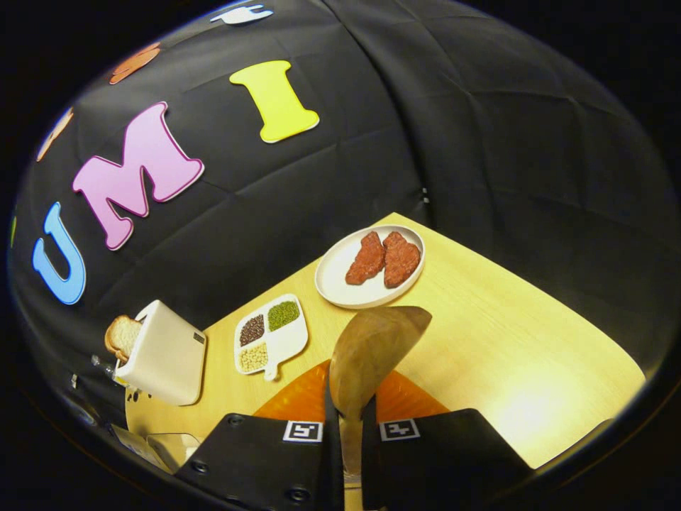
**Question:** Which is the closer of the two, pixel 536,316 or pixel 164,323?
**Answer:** Pixel 536,316

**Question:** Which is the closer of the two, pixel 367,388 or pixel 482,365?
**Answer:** Pixel 367,388

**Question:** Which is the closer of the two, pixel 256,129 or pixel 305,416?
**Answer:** Pixel 305,416

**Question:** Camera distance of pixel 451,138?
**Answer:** 54.3 centimeters

